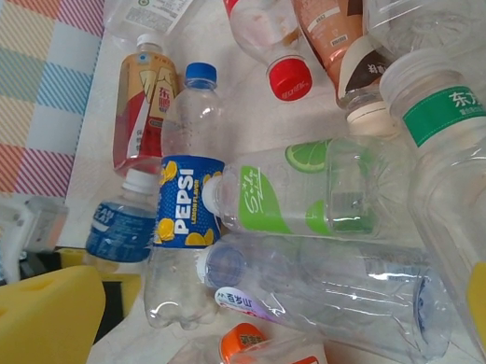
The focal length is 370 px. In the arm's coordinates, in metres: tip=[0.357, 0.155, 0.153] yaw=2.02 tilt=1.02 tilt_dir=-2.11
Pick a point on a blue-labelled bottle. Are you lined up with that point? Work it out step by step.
Blue-labelled bottle: pixel (175, 297)
Where the gripper would land if it went straight down: (436, 276)
Error right in the image ≈ -0.207 m
Error up in the image ≈ -0.016 m
Image right, in the arm's axes = (cos(yaw), sin(yaw)) = (cos(2.02), sin(2.02)) = (-0.434, 0.901)
Image up, in the arm's axes = (-sin(yaw), cos(yaw)) = (-0.901, -0.434)
Move = error right × image right + error up × image up = -0.207 × (-0.434, 0.901) + (-0.016) × (-0.901, -0.434) = (0.104, -0.180) m
Target = tip + move = (0.357, 0.155) + (0.104, -0.180) = (0.461, -0.025) m
Length of the move = √(0.104² + (-0.180)²) = 0.208 m
Lined up (within 0.02 m)? 0.208 ≥ 0.02, so no
